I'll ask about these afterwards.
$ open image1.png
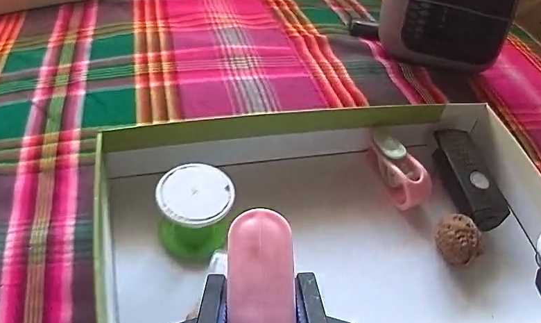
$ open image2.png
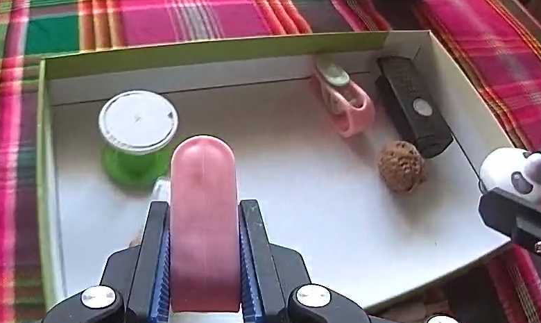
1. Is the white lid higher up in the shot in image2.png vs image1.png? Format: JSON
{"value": "yes"}
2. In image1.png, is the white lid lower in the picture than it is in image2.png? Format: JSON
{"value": "yes"}
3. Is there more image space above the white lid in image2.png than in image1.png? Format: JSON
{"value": "no"}
